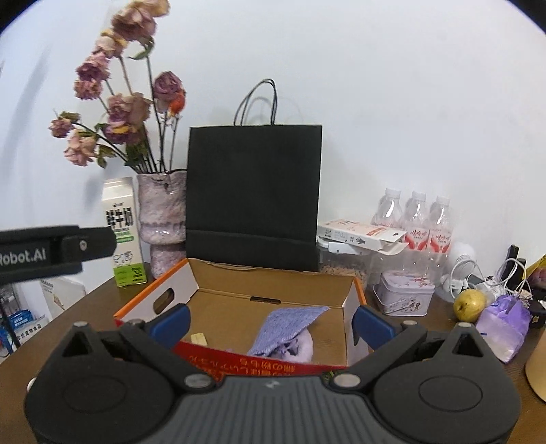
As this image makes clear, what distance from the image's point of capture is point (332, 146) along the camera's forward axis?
485mm

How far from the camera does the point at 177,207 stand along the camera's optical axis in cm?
47.3

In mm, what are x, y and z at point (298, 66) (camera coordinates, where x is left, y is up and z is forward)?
(-51, 381, 438)

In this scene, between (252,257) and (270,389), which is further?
(252,257)

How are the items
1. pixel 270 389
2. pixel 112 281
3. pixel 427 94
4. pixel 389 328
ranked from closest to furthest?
pixel 270 389 → pixel 389 328 → pixel 427 94 → pixel 112 281

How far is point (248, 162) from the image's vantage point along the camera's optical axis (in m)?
0.418

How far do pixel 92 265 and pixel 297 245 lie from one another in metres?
0.714

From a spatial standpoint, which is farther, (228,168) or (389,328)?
(228,168)

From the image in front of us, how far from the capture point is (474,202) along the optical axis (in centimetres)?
45.4

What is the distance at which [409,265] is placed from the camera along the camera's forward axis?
479 millimetres

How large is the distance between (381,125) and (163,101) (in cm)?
41.9

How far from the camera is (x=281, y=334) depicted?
0.287 meters

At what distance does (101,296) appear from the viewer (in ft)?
1.437

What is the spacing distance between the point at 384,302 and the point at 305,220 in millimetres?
212

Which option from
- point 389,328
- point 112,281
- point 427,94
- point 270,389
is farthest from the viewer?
point 112,281

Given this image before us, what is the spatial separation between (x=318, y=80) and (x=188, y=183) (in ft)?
1.122

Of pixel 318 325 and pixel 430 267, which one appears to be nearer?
pixel 318 325

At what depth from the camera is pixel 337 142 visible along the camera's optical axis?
1.578ft

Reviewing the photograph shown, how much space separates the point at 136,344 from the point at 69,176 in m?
0.883

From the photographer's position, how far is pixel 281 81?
45.7 cm

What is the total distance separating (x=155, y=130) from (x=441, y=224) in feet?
2.264

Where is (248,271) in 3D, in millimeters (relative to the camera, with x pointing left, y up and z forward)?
(46, -45, 462)

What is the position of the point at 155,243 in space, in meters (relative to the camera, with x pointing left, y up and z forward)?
(0.241, 0.005, 0.477)
